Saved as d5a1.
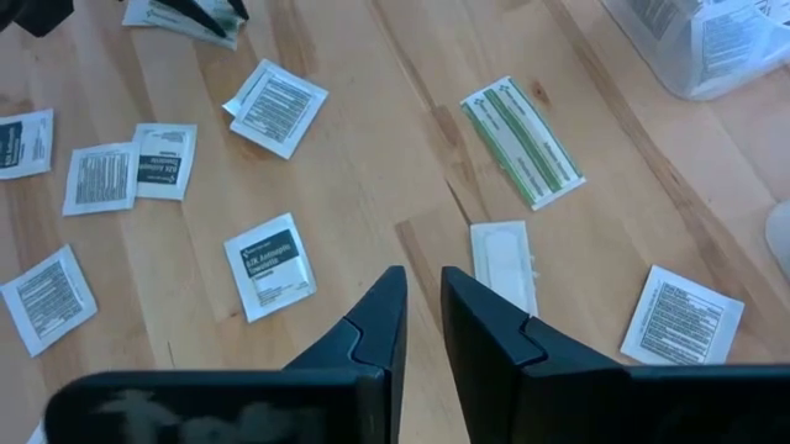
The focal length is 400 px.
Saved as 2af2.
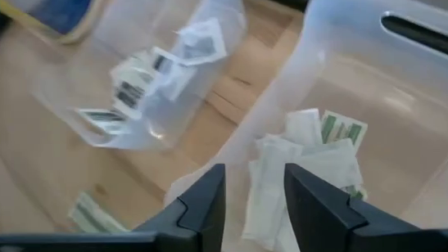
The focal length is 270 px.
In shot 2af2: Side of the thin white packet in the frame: right.
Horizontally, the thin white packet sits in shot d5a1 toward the left.
